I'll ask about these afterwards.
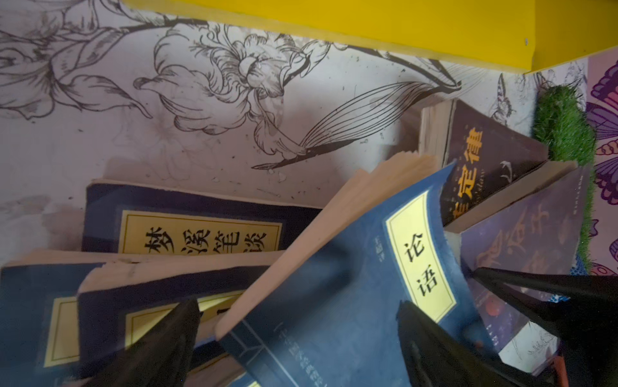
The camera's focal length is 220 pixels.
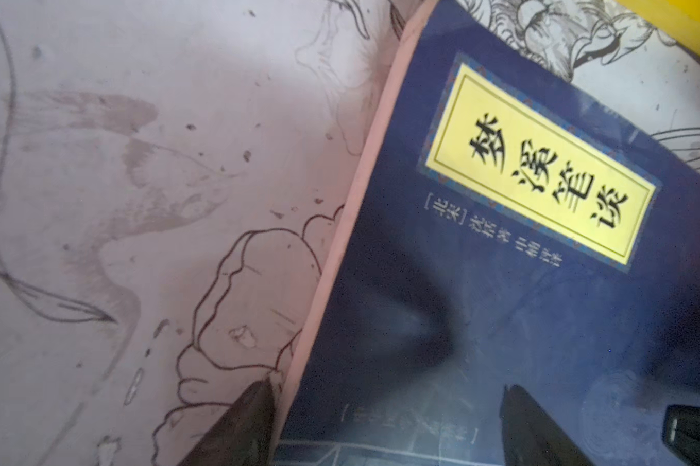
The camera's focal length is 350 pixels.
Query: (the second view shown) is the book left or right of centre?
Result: Right.
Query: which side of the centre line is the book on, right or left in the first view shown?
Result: Right.
